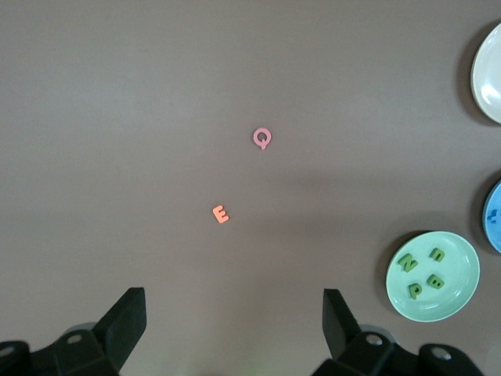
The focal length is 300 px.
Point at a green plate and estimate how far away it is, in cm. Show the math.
Location: (458, 262)
Opposite edges: (386, 276), (479, 276)
Apparent size = 479 − 386 = 93 px
Real size ≈ 19.8 cm
Depth = focal length × real size ÷ apparent size = 300 × 19.8 ÷ 93 = 63.9 cm
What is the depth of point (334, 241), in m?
0.619
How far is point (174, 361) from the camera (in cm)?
64.7
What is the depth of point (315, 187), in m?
0.595
